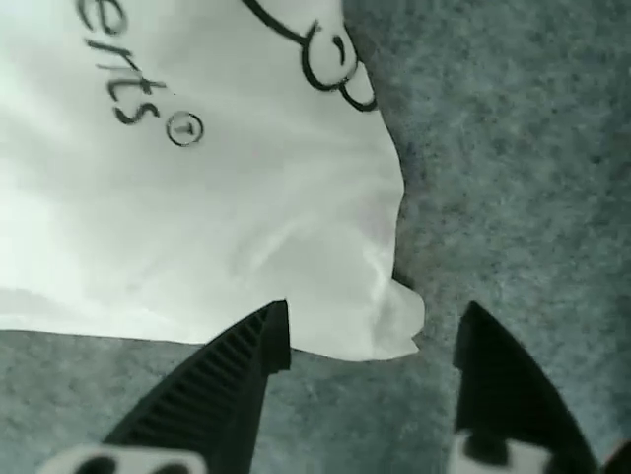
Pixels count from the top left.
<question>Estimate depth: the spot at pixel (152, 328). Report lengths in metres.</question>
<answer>~0.197 metres</answer>
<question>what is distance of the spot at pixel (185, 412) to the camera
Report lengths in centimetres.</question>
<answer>~8.8 centimetres</answer>
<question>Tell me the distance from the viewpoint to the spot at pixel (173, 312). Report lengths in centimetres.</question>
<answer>~19.5 centimetres</answer>
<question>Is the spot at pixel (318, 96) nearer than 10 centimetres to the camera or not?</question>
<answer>no</answer>
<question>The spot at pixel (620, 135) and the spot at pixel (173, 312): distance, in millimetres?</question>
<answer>~192 millimetres</answer>
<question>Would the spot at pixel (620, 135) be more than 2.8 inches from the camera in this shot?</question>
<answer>yes</answer>
